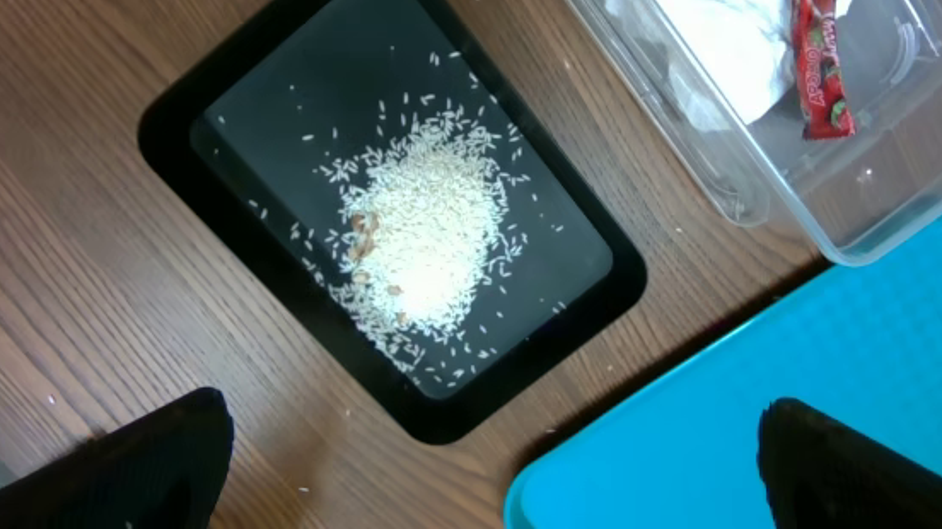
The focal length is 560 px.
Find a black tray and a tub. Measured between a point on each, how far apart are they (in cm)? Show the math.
Black tray: pixel (174, 139), depth ≈ 34.4 cm
Tub: pixel (872, 205), depth ≈ 39.0 cm
Gap in the image plane ≈ 47.0 cm
Depth gap = 39.0 - 34.4 = 4.6 cm
Distance = sqrt(gap in the image plane^2 + depth gap^2) = sqrt(47.0^2 + 4.6^2) = 47.2 cm
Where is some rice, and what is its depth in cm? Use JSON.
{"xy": [420, 231], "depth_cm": 36.8}
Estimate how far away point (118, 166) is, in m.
0.346
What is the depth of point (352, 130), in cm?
35.2
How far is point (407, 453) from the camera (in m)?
0.402
